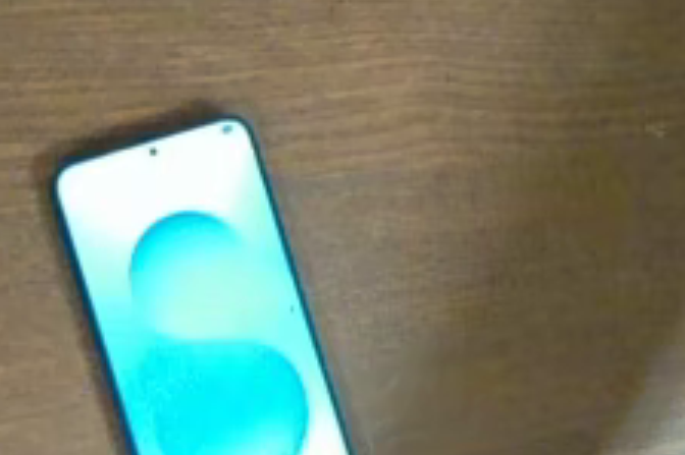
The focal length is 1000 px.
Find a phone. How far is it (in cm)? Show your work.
Position in the image: (236, 438)
Edges: (114, 388), (310, 328)
Apparent span = sqrt((310 - 114)^2 + (388 - 328)^2) = 205 px
Real span ≈ 7.3 cm
Depth = focal length * real span / apparent span = 1000 * 7.3 / 205 = 35.6 cm
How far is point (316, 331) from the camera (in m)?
0.376
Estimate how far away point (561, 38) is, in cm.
43.7
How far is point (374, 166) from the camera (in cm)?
39.4
